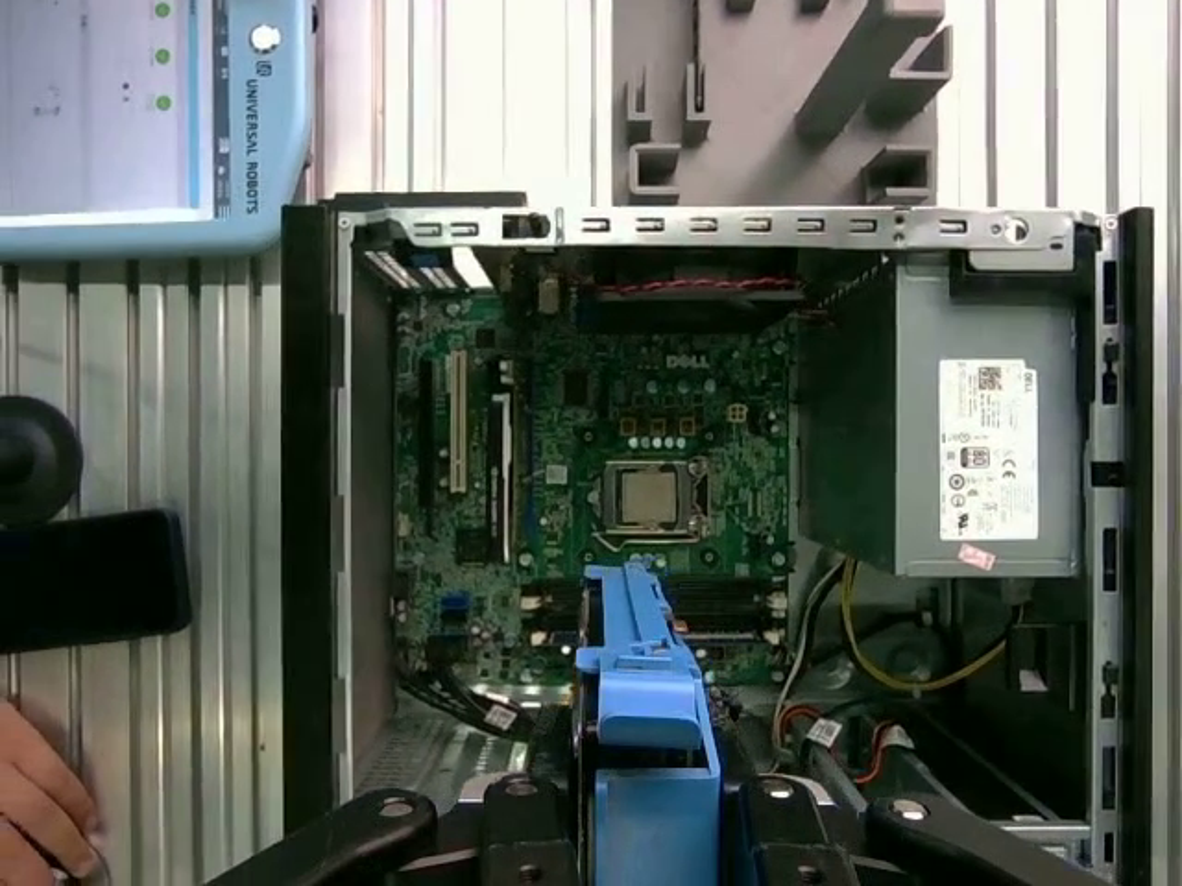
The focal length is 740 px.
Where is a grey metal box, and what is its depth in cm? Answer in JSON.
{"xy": [876, 442], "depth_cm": 33.5}
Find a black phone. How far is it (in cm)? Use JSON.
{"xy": [93, 580], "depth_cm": 45.8}
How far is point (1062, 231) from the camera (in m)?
0.30
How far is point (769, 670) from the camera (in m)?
0.45
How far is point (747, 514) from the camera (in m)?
0.45
